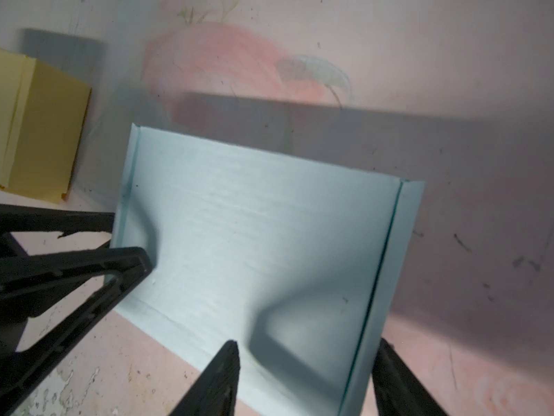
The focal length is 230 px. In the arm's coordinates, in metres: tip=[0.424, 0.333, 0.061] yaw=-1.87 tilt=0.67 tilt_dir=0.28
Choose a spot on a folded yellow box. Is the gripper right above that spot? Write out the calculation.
Folded yellow box: pixel (24, 126)
Spot straight below the gripper: (298, 352)
Error right in the image ≈ -0.238 m
Error up in the image ≈ 0.127 m
Image right, in the arm's axes = (cos(yaw), sin(yaw)) = (cos(-1.87), sin(-1.87)) = (-0.295, -0.956)
Image up, in the arm's axes = (-sin(yaw), cos(yaw)) = (0.956, -0.295)
Move = error right × image right + error up × image up = -0.238 × (-0.295, -0.956) + 0.127 × (0.956, -0.295) = (0.192, 0.190) m
New position = tip + move = (0.424, 0.333) + (0.192, 0.190) = (0.616, 0.523) m
Distance to move = √(0.192² + 0.190²) = 0.270 m
Lined up (within 0.02 m)? 0.270 ≥ 0.02, so no
